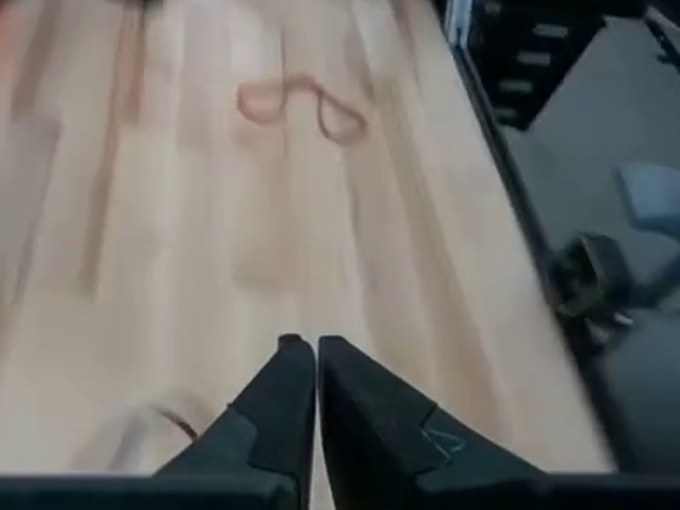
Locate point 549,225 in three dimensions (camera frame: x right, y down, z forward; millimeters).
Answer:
(171, -24, 494)

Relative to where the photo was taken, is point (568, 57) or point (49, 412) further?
point (568, 57)

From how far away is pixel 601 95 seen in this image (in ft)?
7.803

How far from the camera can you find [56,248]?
34.4 cm

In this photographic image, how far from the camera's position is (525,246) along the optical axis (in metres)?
0.460

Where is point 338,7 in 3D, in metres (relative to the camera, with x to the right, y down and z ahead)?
(-0.004, -0.262, 0.599)

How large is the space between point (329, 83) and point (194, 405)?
32.8 centimetres

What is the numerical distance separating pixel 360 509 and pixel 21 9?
0.552m

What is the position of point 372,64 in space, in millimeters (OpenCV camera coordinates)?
(30, -185, 555)

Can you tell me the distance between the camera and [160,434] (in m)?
0.296

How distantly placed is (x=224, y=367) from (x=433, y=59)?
402mm

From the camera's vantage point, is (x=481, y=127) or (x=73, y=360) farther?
(x=481, y=127)

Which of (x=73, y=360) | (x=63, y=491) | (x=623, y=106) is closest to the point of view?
(x=63, y=491)

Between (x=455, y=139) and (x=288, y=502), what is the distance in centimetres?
50.4

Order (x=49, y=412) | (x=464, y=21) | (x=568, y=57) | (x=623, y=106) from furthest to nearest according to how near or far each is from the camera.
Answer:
(x=623, y=106) → (x=568, y=57) → (x=464, y=21) → (x=49, y=412)

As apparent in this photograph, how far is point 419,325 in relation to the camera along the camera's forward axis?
1.273 feet

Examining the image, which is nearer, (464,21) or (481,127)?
(481,127)

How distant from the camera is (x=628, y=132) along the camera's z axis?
2260 mm

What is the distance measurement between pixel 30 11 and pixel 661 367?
0.595 m

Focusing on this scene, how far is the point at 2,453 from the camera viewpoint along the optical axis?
0.267 meters

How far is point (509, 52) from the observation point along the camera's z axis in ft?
2.462

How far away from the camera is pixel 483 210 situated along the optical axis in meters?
0.473

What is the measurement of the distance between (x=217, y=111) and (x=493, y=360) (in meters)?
0.287
